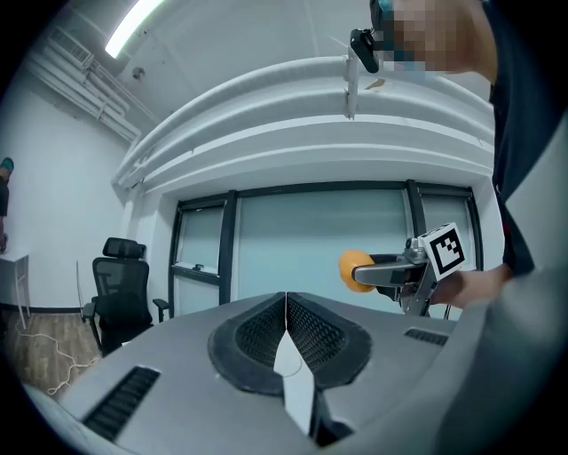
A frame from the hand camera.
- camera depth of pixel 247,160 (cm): 103.5
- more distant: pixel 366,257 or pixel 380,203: pixel 380,203
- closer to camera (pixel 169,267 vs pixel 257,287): pixel 257,287
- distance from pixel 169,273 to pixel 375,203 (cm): 244.9
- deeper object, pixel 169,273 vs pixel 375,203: pixel 169,273
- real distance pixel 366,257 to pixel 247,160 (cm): 111.8
